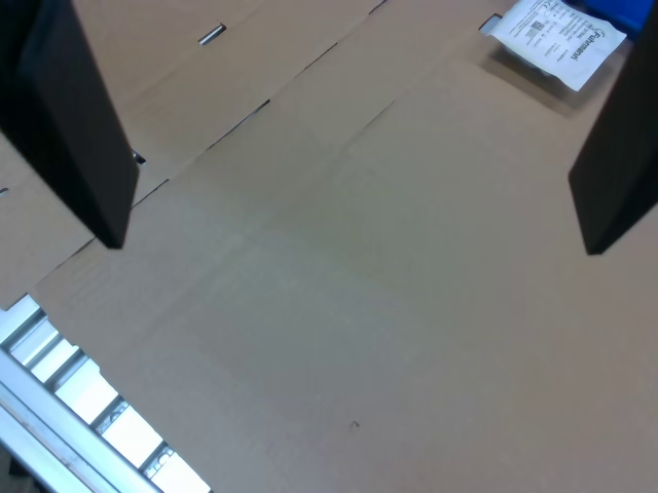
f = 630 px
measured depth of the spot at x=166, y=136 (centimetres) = 47.5
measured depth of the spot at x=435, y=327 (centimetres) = 40.8
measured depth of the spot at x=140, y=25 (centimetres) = 52.8
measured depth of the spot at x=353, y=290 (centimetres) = 41.8
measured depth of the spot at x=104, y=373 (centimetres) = 38.6
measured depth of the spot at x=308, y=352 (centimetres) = 39.6
